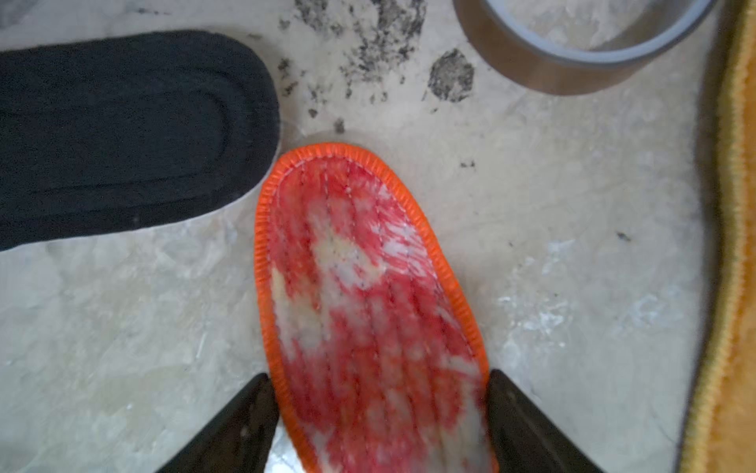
<question>Suppose you tipped the photo onto its side so its top edge faced right. Which of the tape roll at (573, 69) or the red insole at (360, 266) would sit nearer the right edge?</question>
<answer>The tape roll.</answer>
<question>Swiping the tape roll at (573, 69) away from the gripper: right or left, from the camera's view?</question>
<answer>Right.</answer>
<question>Which would a vertical shutter slit moving right-to-left across the frame expose last, the red insole at (360, 266) or the tape roll at (573, 69)?</question>
<answer>The red insole.</answer>
<question>Which of the black insole at (123, 123) or the red insole at (360, 266) does not have the other one to its left, from the camera's view?</question>
<answer>The black insole.</answer>
<question>If the robot collected items in top-down order as shown in the photo, which of the black insole at (123, 123) or the red insole at (360, 266) would be collected later?</question>
<answer>The red insole.</answer>
<question>Counting everything to the gripper's right as seen by the camera, is the black insole at (123, 123) one of the things counted?</question>
<answer>No.</answer>
